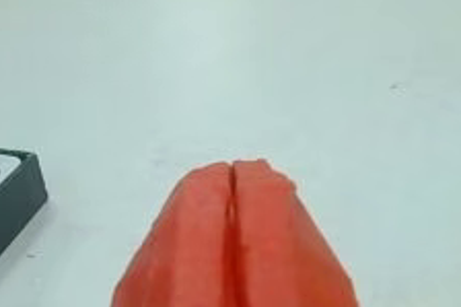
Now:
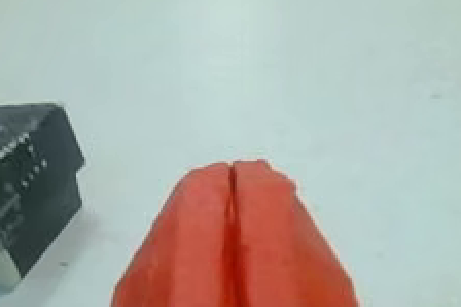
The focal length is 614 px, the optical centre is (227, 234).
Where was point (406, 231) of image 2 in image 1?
[369, 215]
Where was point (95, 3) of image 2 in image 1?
[65, 3]
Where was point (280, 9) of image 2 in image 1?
[249, 6]
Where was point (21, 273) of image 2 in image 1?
out of view
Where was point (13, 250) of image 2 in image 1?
out of view
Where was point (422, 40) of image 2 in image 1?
[387, 33]
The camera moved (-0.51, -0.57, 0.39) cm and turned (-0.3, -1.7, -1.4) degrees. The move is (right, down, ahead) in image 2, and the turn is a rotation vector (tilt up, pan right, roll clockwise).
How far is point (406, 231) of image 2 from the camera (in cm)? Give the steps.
In image 1: (369, 215)
Lens distortion: small
Corrected for the turn = (369, 215) rotated by (0.3, 1.7, 1.4) degrees = (389, 215)
Disparity in x = 389 − 406 = -17 px
Pixels from centre = 389 − 227 = 162 px
Depth = (focal length × move right − pixels from centre × move ahead) ÷ disparity = (614 × (-0.51) − 162 × 0.39) ÷ (-17) = (-313.14 − 63.18) ÷ (-17) = -376.32 ÷ (-17) = 22.1 cm
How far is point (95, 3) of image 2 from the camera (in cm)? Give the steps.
In image 1: (65, 3)
Lens distortion: small
Corrected for the turn = (65, 3) rotated by (0.3, 1.7, 1.4) degrees = (90, -3)
Disparity in y = -3 − 3 = -6 px, too small to triangulate
Depth ≈ 44.3 cm
